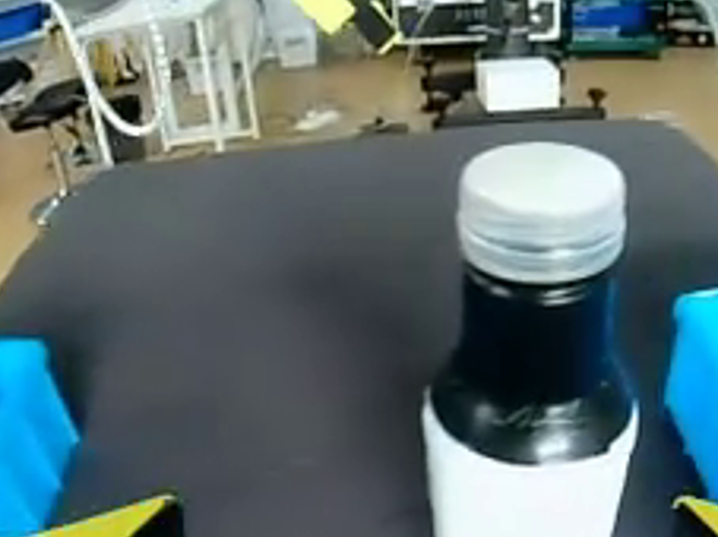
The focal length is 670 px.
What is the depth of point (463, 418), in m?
0.176
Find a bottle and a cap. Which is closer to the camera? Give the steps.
Bottle: at (532, 421), depth ≈ 16.8 cm
Cap: at (539, 203), depth ≈ 14.7 cm
Depths: 14.7 < 16.8
Answer: cap
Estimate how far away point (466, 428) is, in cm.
17.5
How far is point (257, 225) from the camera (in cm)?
55.3
